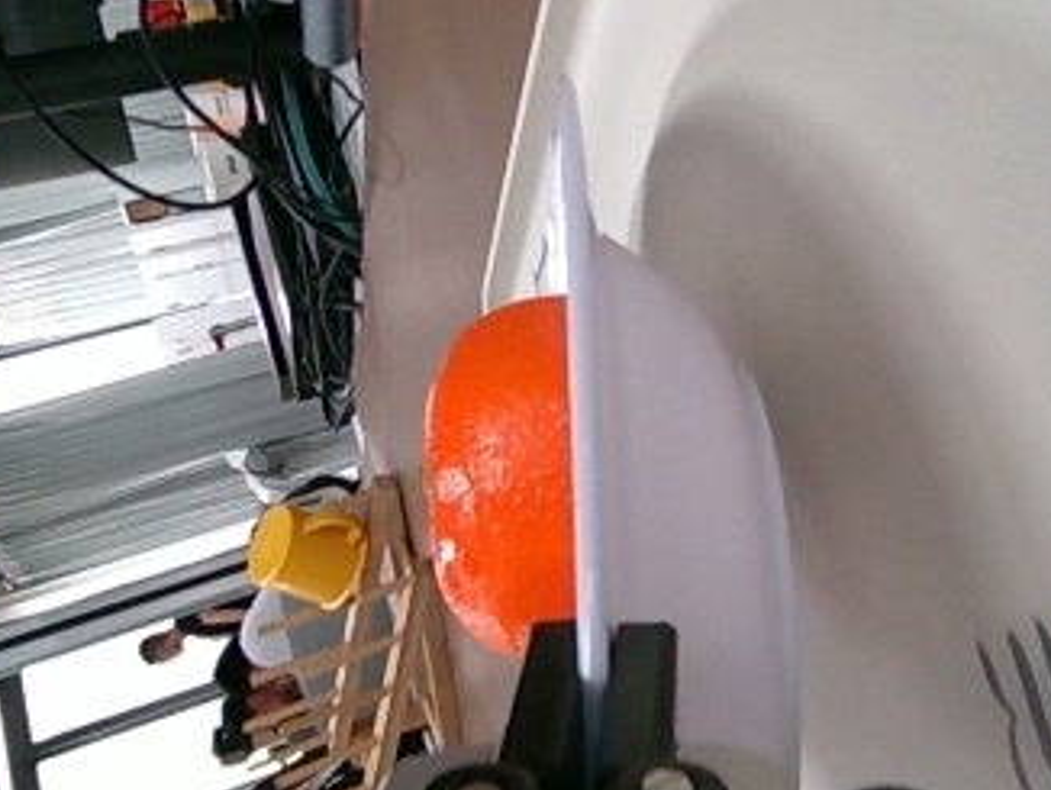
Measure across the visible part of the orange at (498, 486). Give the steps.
Real size ≈ 6.2 cm
Opposite edges: (493, 312), (503, 654)
Size in the image = √((503 − 493)² + (654 − 312)²) = 342 px
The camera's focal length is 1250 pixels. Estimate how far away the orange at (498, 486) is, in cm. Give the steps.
Distance from the camera = focal length × real size ÷ size in the image = 1250 × 6.2 ÷ 342 = 22.7 cm
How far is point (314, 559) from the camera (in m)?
0.990
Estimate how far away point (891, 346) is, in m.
0.222
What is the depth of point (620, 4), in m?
0.300
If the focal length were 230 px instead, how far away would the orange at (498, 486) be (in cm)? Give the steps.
Distance from the camera = focal length × real size ÷ size in the image = 230 × 6.2 ÷ 342 = 4.2 cm
